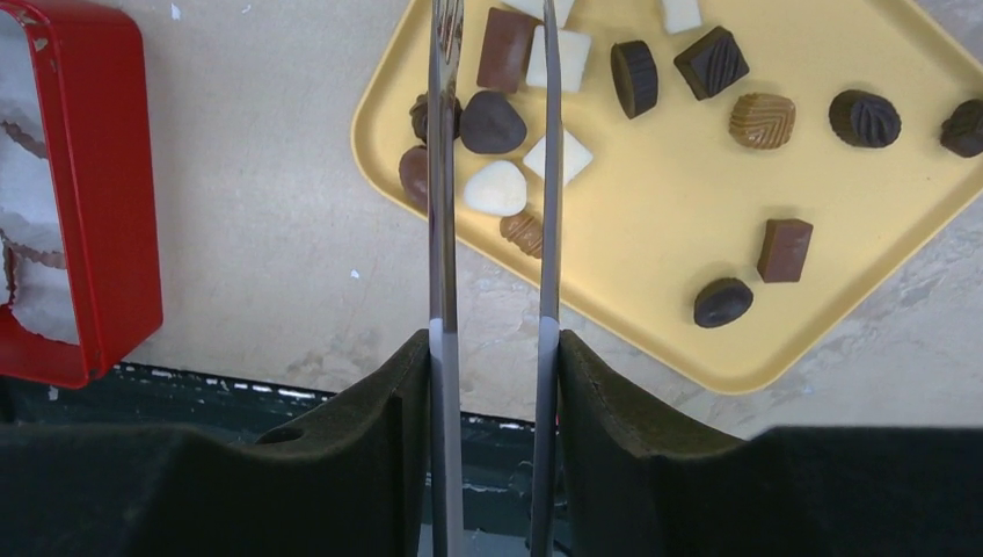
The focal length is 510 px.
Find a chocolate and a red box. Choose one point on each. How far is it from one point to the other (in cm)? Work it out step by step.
Chocolate: pixel (711, 63), depth ≈ 24.2 cm
Red box: pixel (84, 35), depth ≈ 22.4 cm
Gap across the image ≈ 29.0 cm
Depth gap = 24.2 - 22.4 = 1.8 cm
Total distance = sqrt(gap across the image^2 + depth gap^2) = sqrt(29.0^2 + 1.8^2) = 29.1 cm
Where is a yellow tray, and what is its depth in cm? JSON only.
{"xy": [674, 197], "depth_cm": 28.9}
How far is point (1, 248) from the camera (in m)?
0.298
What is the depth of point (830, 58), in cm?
25.5
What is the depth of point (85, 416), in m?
0.372
